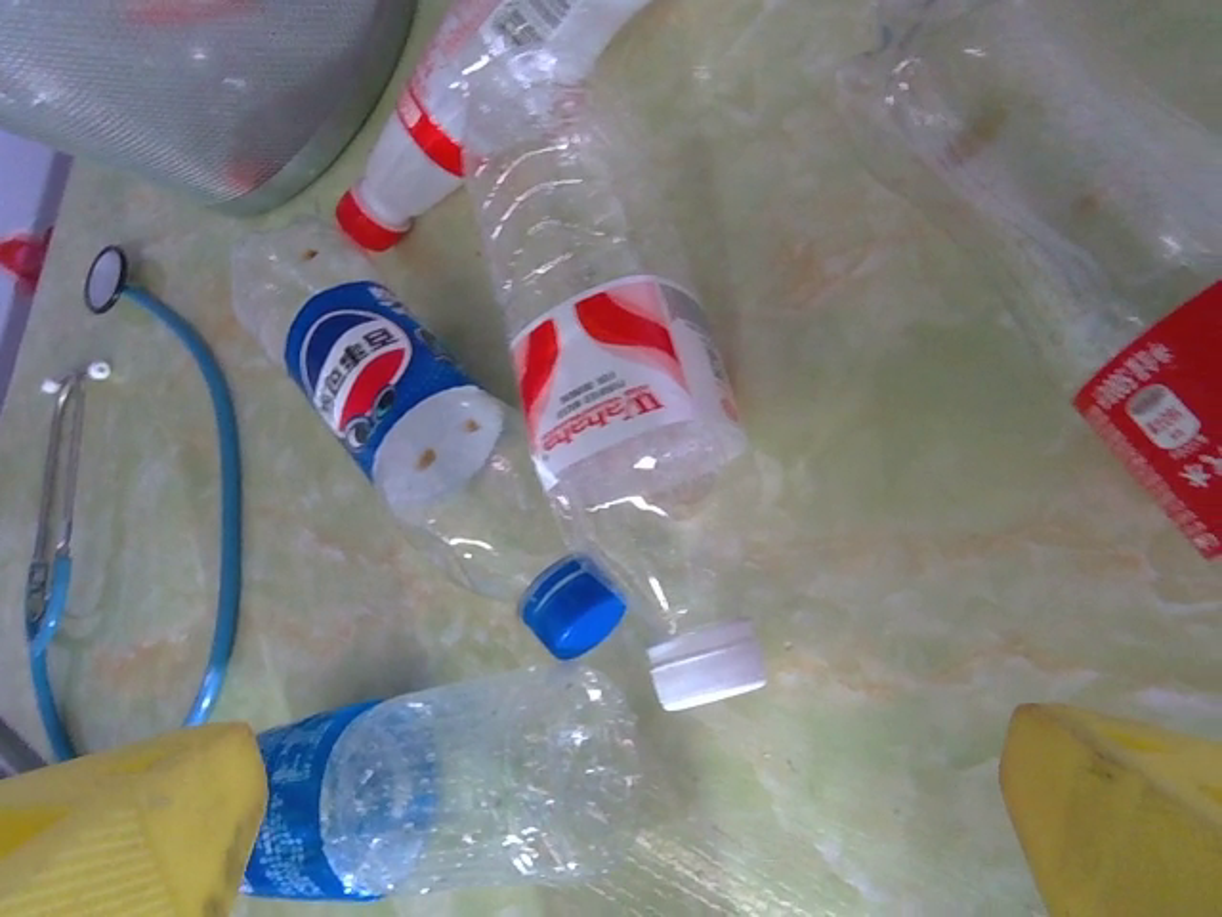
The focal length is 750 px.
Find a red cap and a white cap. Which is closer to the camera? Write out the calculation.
Red cap: at (375, 237), depth ≈ 34.4 cm
White cap: at (701, 667), depth ≈ 20.3 cm
Compare the depths: 20.3 < 34.4
Closer to the camera: white cap
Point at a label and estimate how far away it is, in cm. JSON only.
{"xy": [1152, 402], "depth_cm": 15.2}
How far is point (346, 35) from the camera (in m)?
0.355
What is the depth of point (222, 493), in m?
0.393
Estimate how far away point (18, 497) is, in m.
0.517
